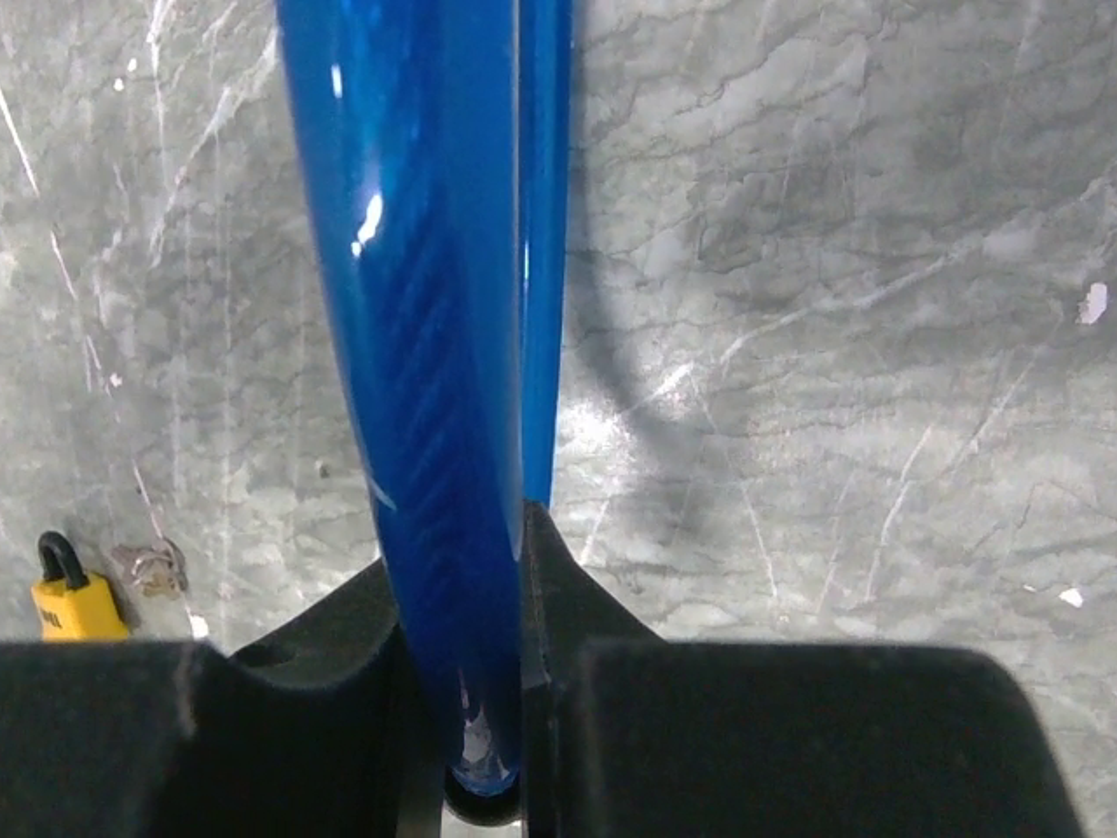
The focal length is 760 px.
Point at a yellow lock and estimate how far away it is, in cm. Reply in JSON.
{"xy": [70, 594], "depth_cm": 37.2}
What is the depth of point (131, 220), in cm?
27.4
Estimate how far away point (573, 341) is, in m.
0.206
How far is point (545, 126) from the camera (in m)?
0.177
